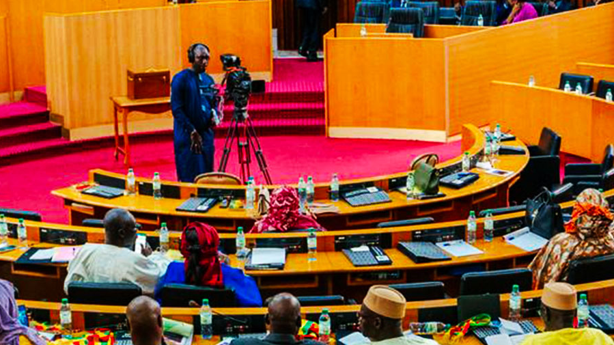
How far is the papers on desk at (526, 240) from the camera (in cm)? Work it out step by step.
Edge pixels: (503, 236), (548, 240)
True size ~ 28.6 cm
Size in pixels = sqrt((548 - 503)**2 + (240 - 236)**2) = 45 px
Focal length ~ 1350 px
Distance = focal length * true size / size in pixels = 1350 * 28.6 / 45 = 858.0 cm
